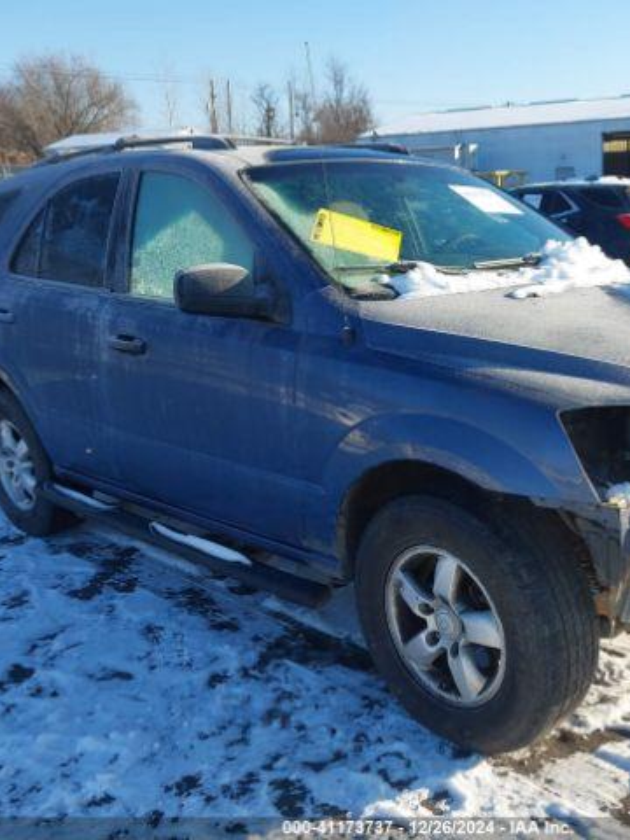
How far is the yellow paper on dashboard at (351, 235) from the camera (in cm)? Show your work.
Edges: (313, 224), (401, 249)
True size: about 36.0 cm
Apparent size = sqrt((401 - 313)^2 + (249 - 224)^2) = 91 px
Focal length: about 880 px
Distance from the camera = focal length * true size / apparent size = 880 * 36.0 / 91 = 348.1 cm
